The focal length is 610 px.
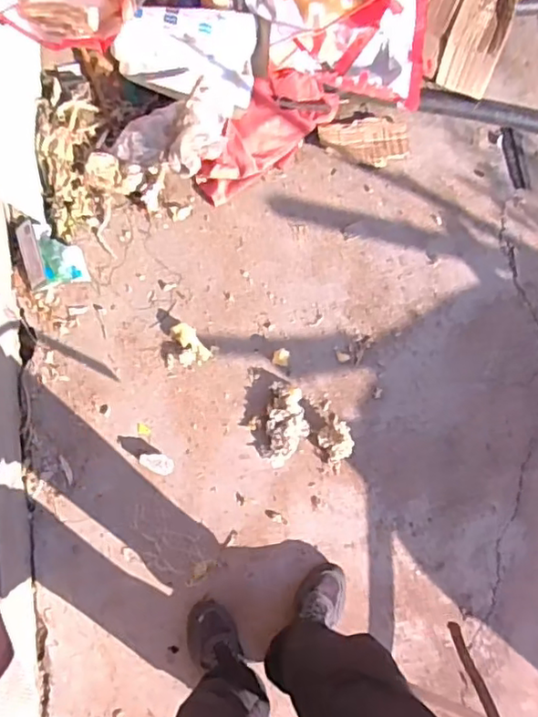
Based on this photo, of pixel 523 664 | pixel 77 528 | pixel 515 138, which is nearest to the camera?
pixel 77 528

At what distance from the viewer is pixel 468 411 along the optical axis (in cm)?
141.2

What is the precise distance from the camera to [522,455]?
141.6 cm

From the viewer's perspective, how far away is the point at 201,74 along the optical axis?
4.350 ft

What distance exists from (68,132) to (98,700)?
119.1cm

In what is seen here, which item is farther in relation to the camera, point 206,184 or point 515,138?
point 515,138

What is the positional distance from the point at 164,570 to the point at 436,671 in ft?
2.142

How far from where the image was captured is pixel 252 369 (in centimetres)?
133.4

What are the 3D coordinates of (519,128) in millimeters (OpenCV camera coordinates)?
(564, -511, 1506)

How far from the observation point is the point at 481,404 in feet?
4.659

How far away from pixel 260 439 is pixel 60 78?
874 mm

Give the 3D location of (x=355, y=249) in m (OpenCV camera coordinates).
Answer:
(0.188, -0.234, 1.417)

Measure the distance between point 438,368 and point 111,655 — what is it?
0.954 m

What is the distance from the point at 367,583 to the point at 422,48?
1162 mm

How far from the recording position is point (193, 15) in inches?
49.77

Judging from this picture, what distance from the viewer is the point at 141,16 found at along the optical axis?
1.270 metres

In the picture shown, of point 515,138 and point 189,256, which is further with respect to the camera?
point 515,138

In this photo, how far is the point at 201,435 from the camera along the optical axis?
4.263 ft

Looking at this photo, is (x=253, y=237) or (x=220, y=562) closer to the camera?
(x=220, y=562)

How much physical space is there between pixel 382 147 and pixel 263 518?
0.869 m

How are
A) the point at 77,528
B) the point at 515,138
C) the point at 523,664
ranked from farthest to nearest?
1. the point at 515,138
2. the point at 523,664
3. the point at 77,528

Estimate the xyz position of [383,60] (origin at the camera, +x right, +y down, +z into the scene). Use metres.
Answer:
(0.241, -0.628, 1.427)

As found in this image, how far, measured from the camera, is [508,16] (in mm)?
1400
